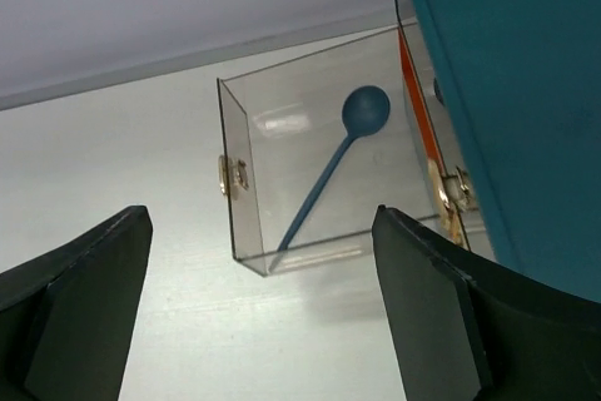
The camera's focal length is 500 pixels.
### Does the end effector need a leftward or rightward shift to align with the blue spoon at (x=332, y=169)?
right

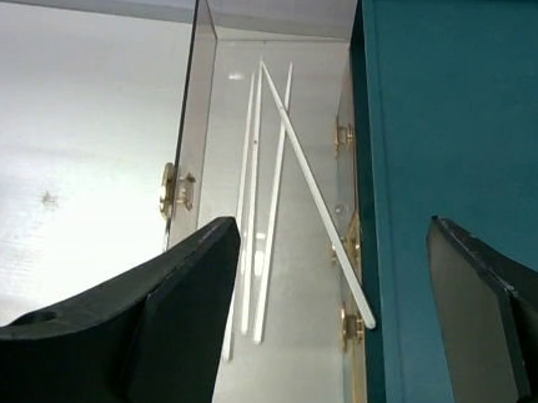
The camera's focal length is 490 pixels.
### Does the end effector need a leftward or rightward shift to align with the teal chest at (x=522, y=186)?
right

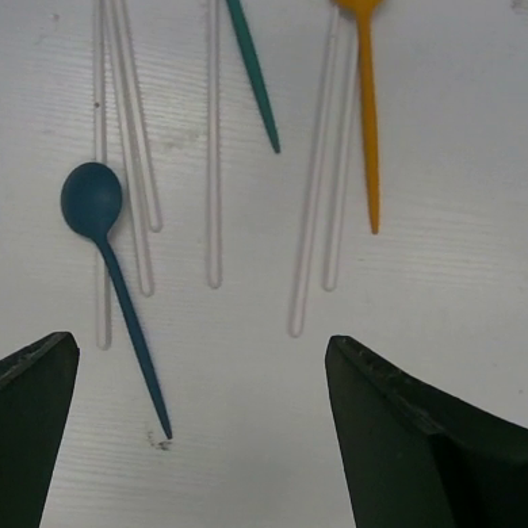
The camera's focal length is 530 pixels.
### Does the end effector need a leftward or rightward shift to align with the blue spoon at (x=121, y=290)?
left

